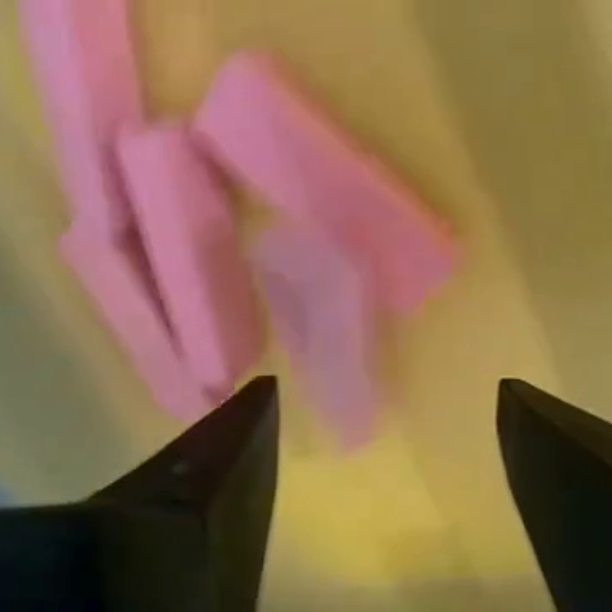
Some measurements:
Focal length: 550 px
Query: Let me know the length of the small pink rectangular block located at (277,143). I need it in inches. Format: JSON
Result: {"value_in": 2.9}
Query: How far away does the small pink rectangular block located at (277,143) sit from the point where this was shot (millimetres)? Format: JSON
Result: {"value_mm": 136}
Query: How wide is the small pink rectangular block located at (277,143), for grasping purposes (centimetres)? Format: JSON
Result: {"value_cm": 2.4}
